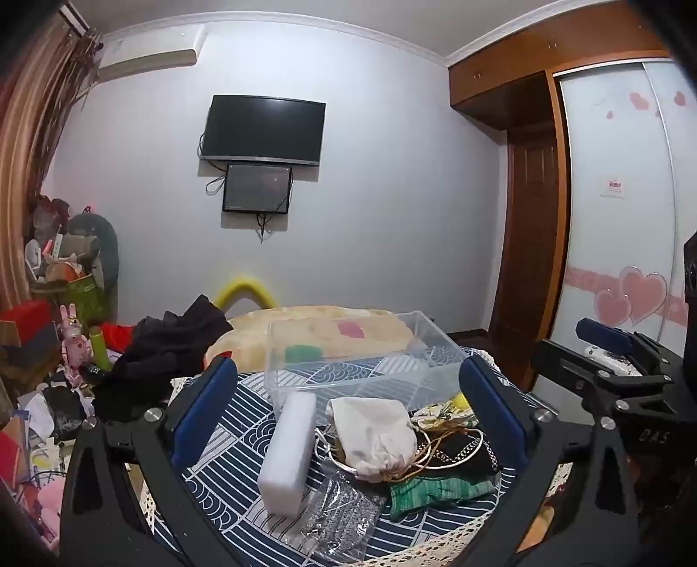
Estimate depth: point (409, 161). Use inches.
Depth: 69.8 in.
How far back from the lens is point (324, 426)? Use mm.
295 mm from the camera.
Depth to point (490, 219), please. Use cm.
Roughly 214.9 cm from the viewpoint.
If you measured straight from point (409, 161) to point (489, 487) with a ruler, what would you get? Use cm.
That's roughly 194.9 cm.
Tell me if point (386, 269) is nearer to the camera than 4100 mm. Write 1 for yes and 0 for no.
1
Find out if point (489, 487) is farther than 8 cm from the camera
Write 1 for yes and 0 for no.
1
